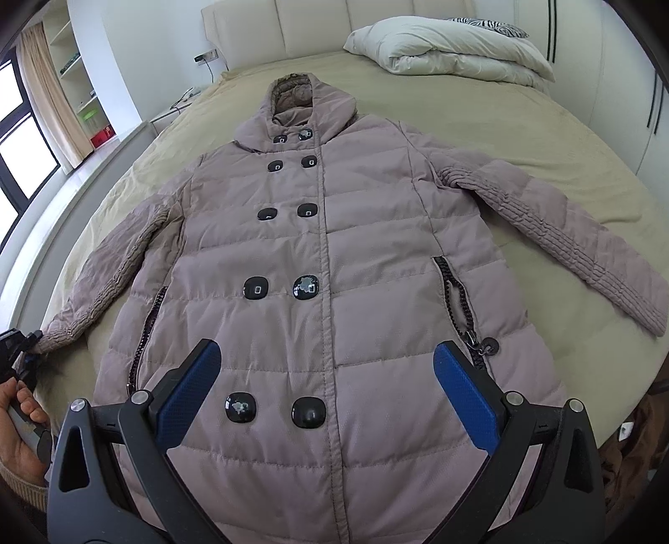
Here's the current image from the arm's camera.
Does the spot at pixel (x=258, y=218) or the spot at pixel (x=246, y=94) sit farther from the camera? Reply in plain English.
the spot at pixel (x=246, y=94)
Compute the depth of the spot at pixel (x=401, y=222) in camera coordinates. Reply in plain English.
Depth: 25.5 centimeters.
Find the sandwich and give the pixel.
There isn't a sandwich in this view.
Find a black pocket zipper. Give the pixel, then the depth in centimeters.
(x=460, y=301), 19.9 centimeters
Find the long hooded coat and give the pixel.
(x=326, y=267)
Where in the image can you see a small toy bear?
I don't see any small toy bear in this image.
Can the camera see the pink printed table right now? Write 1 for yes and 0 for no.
0
